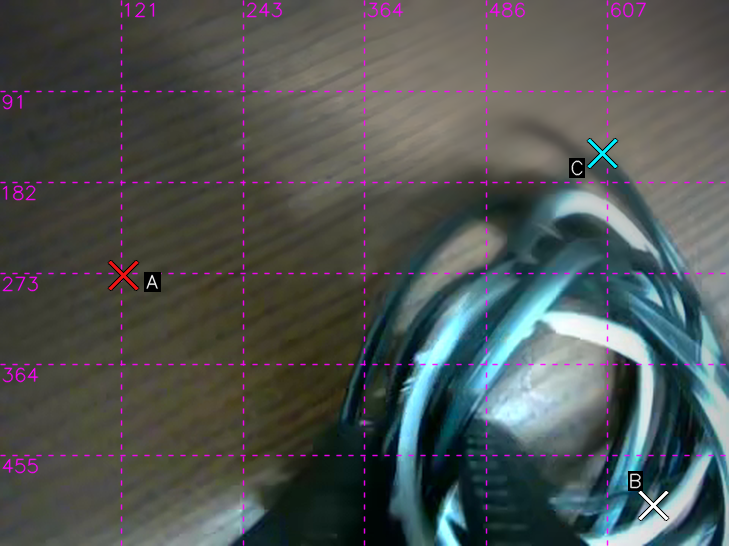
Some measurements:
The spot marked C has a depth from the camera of 129 millimeters.
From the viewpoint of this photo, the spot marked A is 106 millimeters away.
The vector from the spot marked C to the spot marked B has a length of 94 millimeters.
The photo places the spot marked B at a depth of 120 millimeters.
